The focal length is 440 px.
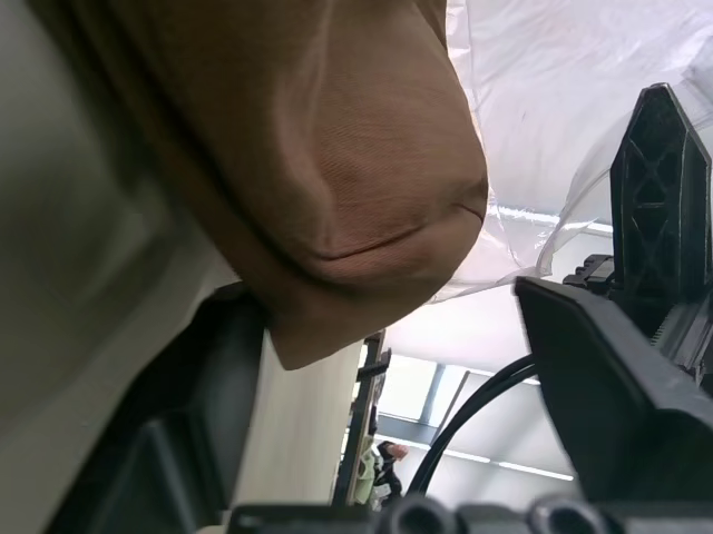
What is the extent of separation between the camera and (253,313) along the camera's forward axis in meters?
0.085

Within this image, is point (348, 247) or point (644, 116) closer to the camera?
point (348, 247)

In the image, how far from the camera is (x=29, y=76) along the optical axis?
0.201ft

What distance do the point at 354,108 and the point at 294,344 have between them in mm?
52

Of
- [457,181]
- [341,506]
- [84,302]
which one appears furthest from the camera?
[457,181]

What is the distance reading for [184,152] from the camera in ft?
0.237

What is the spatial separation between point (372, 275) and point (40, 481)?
73mm

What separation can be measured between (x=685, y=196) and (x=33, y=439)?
0.178 metres

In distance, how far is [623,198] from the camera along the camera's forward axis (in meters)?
0.150

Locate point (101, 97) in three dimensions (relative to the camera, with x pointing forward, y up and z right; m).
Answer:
(0.071, 0.028, -0.042)

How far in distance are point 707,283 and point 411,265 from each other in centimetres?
11.1

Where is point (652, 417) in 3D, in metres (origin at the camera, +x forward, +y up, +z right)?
(0.064, -0.022, 0.044)

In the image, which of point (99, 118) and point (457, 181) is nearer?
point (99, 118)

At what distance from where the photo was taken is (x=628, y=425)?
68mm

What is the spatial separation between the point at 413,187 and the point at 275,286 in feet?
0.132

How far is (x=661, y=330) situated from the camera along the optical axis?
136mm

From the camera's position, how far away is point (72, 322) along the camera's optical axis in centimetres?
7.5

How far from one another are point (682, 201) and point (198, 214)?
142 mm

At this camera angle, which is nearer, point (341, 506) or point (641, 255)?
point (341, 506)

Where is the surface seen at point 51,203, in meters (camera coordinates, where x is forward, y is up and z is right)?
(0.067, 0.010, -0.047)

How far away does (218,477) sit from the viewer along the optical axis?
0.232 feet

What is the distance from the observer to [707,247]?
0.460 feet

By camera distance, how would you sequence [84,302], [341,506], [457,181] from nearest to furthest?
[341,506]
[84,302]
[457,181]
